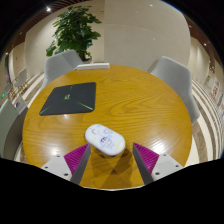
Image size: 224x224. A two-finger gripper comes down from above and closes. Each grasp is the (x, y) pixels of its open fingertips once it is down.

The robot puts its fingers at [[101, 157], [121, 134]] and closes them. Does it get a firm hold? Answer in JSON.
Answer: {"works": true}

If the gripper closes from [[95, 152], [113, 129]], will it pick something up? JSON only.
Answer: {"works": true}

